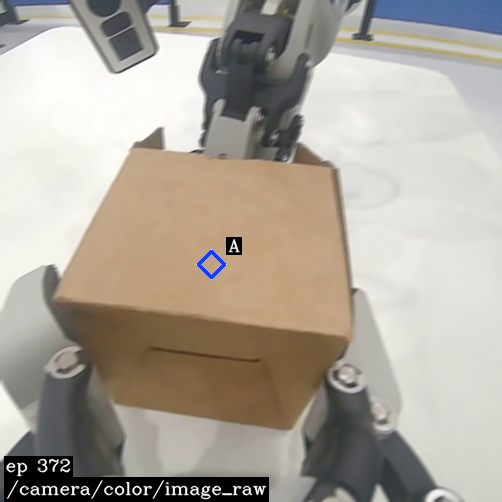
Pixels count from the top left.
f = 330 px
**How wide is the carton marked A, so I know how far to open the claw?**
8.3 centimeters

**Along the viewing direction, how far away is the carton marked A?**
10.0 centimeters

